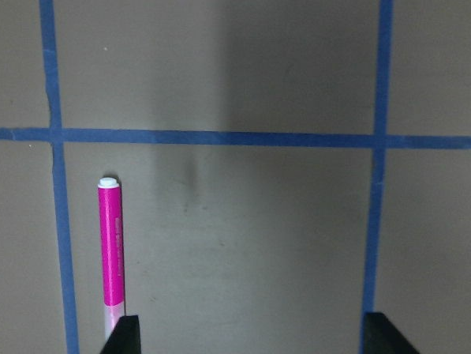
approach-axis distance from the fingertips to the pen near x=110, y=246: 0.12 m
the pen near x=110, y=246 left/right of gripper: left
